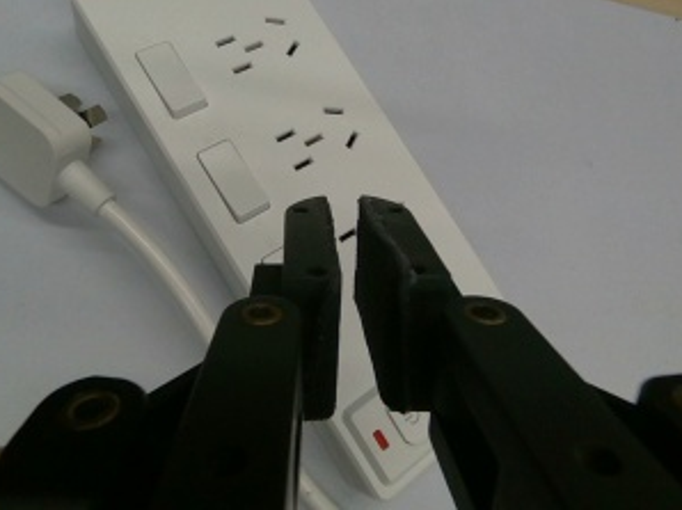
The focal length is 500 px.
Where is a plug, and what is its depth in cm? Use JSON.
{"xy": [35, 140], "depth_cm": 15.4}
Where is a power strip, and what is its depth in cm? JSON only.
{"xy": [264, 126], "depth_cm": 18.7}
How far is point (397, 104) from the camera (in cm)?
23.4
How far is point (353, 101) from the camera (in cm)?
19.9
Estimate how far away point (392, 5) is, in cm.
24.9
